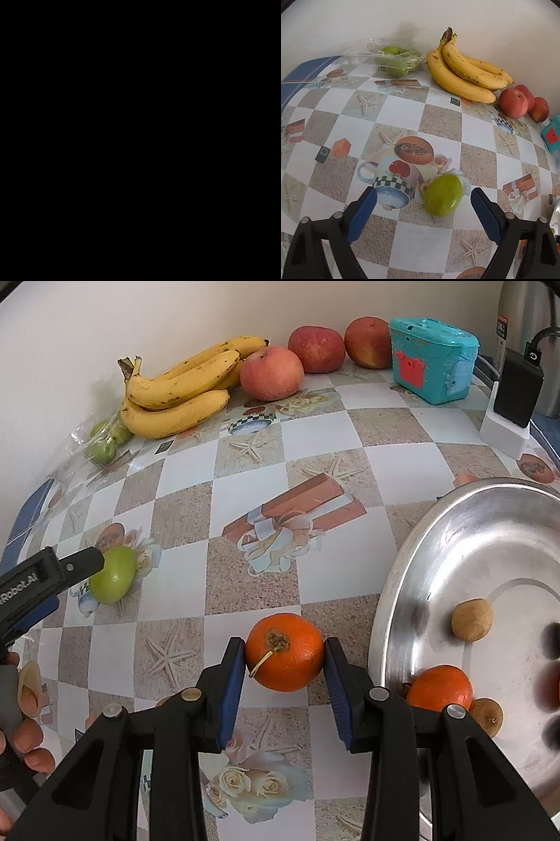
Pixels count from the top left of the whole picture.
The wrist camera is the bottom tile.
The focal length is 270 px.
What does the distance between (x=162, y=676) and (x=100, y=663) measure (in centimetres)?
7.7

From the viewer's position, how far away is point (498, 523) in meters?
0.133

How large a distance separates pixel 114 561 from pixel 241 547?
10.6cm

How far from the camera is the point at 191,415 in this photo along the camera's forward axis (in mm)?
265

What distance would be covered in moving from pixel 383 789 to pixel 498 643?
0.134 metres

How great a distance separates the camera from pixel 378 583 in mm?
151

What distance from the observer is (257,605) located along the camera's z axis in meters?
0.166

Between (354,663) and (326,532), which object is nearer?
(354,663)

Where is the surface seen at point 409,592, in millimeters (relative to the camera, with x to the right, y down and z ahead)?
(66, 15, 122)

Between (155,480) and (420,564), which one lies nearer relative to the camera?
(420,564)

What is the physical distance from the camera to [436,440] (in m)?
0.185

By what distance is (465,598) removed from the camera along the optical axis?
131 mm

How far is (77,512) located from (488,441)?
1.631ft

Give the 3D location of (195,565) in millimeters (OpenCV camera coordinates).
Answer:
(-64, 3, 192)

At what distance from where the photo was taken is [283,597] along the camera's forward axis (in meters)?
0.164

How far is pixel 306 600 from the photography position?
159mm

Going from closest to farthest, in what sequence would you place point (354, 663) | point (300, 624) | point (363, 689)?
1. point (363, 689)
2. point (300, 624)
3. point (354, 663)

